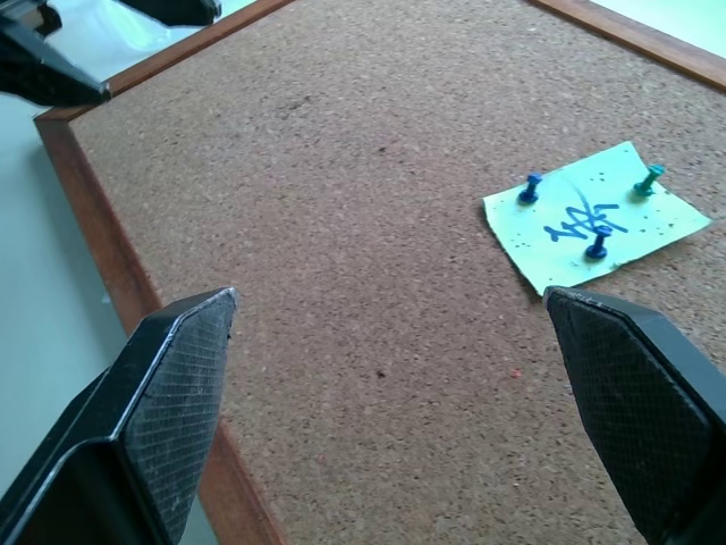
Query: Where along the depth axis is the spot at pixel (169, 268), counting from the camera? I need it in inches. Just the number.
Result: 8.1
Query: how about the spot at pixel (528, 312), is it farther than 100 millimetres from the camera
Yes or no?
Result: Yes.
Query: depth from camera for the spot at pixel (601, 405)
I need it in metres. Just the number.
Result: 0.080
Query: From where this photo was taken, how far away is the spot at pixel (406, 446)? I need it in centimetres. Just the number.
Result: 14.9
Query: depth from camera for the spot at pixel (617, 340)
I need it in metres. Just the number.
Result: 0.075
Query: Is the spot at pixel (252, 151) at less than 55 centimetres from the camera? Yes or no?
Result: Yes.
